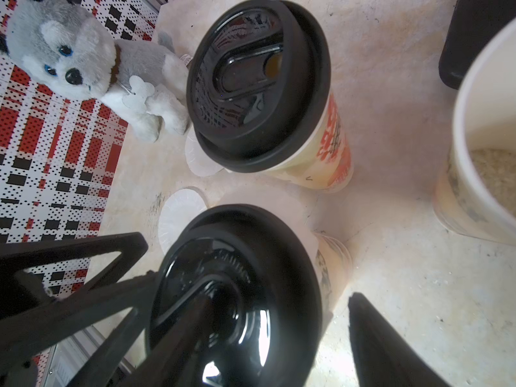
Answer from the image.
measured fingertip distance to the black lid near (x=258, y=86) (cm): 9.8
vertical TCP jog to the plush dog in wrist frame (cm; use signs: + is up): +12.2
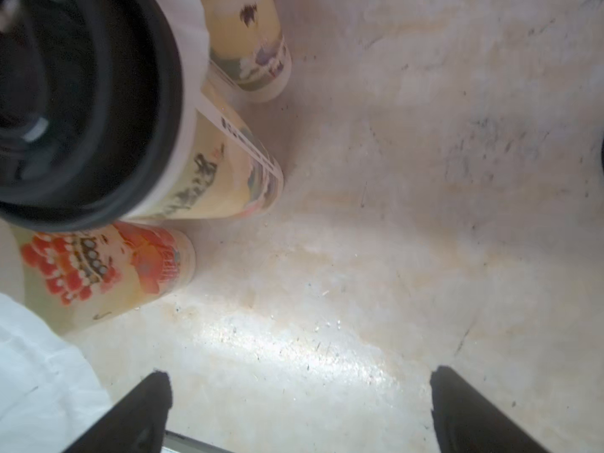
measured fingertip distance to the black lid near (x=42, y=90) (cm): 11.8
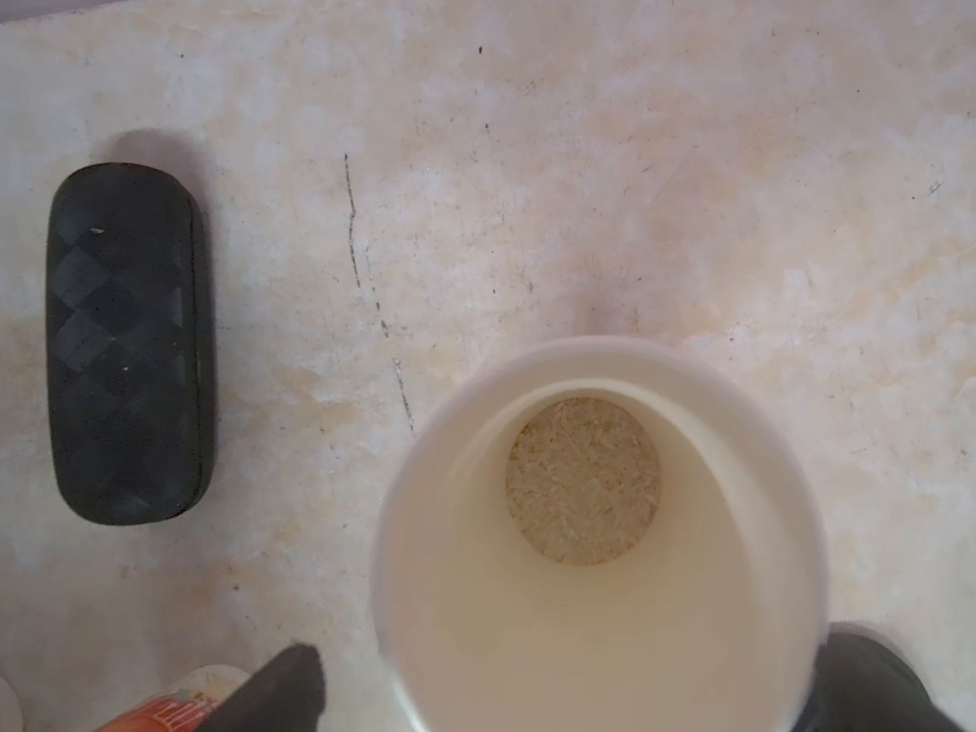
measured fingertip distance to the black oblong case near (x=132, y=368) (cm): 25.9
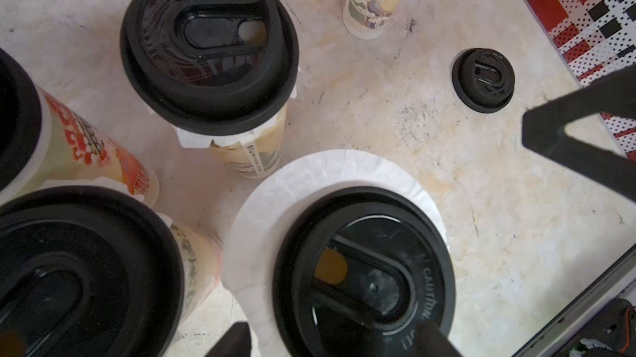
measured fingertip distance to the black round plastic lid near (x=483, y=72) (cm): 38.9
